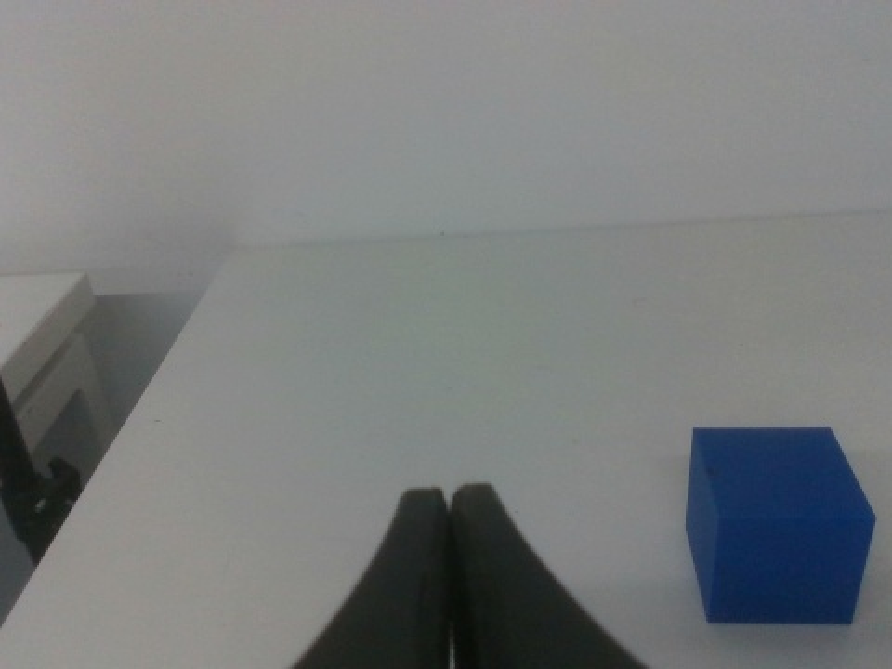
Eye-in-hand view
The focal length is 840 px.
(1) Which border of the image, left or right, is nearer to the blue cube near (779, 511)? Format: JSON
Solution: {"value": "right"}
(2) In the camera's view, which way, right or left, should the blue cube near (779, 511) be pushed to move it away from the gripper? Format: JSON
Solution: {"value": "right"}
